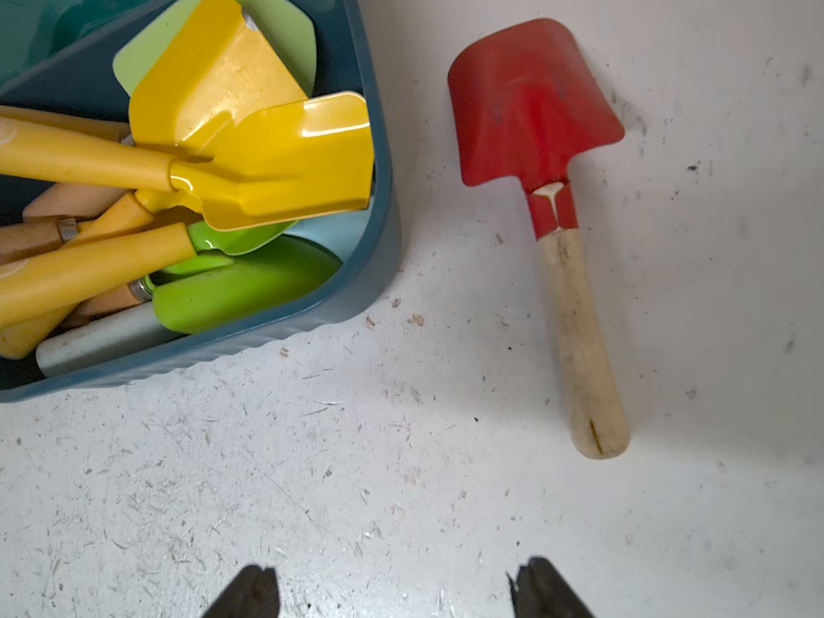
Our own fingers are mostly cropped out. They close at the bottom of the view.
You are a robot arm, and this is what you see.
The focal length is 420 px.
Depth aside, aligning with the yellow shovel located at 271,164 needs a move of 6 cm to the left and 7 cm up.
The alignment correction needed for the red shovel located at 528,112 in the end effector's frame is 6 cm to the right and 9 cm up.
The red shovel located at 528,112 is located 19 cm from the end effector's fingertips.
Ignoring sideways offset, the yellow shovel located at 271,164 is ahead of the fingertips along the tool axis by 16 cm.
